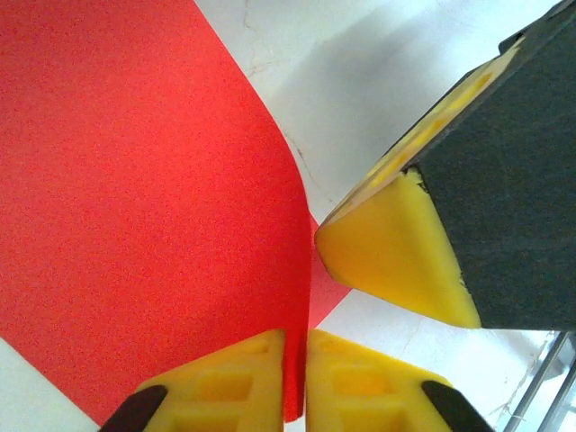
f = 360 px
the surface at (125, 62) z distance from camera: 0.11 metres
the surface at (362, 349) to the surface at (201, 350) straight line: 0.07 metres
sensor-to-surface at (68, 417) distance: 0.11 metres
